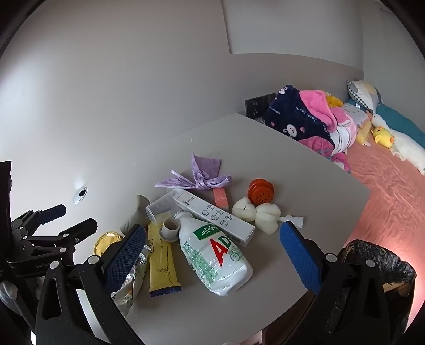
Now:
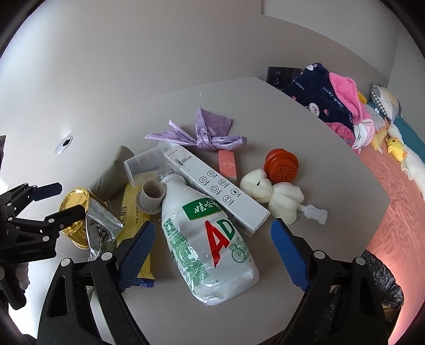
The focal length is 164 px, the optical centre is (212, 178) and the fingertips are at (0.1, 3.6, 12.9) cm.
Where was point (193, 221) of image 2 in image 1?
[202, 240]
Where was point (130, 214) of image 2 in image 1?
[156, 244]
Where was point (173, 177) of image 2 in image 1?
[183, 214]
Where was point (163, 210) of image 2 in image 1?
[180, 237]
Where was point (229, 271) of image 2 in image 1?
[231, 268]
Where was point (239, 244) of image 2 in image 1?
[235, 250]
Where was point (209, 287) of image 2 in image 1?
[220, 282]
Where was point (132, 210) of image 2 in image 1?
[157, 241]
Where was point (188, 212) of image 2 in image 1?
[198, 235]
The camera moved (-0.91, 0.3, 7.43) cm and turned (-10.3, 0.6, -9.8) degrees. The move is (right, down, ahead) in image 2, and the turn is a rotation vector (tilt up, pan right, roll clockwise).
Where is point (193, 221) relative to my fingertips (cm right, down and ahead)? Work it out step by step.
Match in image 1: (202, 240)
Lens distortion: too large to triangulate
Estimated depth ~ 13.4 cm
Right of the camera = (x - centre x) * depth / focal length = (193 - 212) * 13.4 / 164 = -1.6 cm
Down from the camera = (y - centre y) * depth / focal length = (221 - 178) * 13.4 / 164 = 3.5 cm
Offset = (right, down, depth) - fingertips = (-1.6, 3.5, 13.4) - (0.1, 3.6, 12.9) = (-1.7, -0.1, 0.5) cm
Between the fingers? yes
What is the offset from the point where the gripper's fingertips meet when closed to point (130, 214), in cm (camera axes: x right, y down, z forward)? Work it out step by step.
Match in image 1: (156, 244)
Lens distortion: too large to triangulate
Estimated depth ~ 15.4 cm
Right of the camera ~ -8.7 cm
Down from the camera ~ 3.8 cm
Offset = (right, down, depth) - fingertips = (-8.7, 3.8, 15.4) - (0.1, 3.6, 12.9) = (-8.8, 0.2, 2.5) cm
Between the fingers? no
